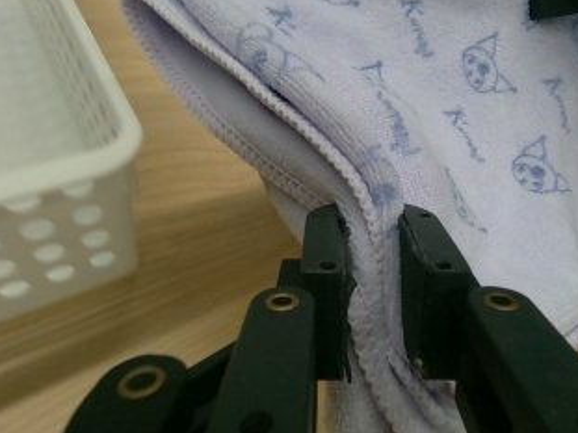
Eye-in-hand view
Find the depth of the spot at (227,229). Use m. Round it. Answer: 0.21 m
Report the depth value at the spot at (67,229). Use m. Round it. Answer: 0.15 m
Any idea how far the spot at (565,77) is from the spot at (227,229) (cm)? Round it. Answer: 18 cm
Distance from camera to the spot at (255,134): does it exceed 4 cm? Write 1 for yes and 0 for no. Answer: 1
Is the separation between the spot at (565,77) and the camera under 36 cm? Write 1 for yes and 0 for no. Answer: 1
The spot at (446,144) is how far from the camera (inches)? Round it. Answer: 6 in
